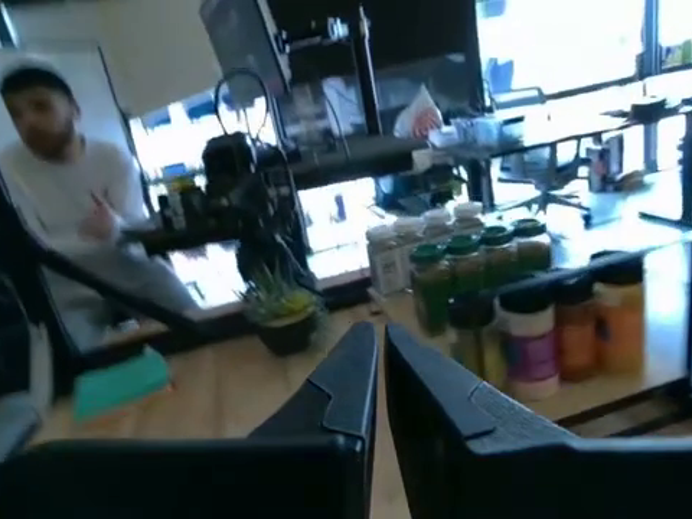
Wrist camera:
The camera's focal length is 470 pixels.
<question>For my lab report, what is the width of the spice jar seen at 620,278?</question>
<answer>About 4.3 cm across.</answer>
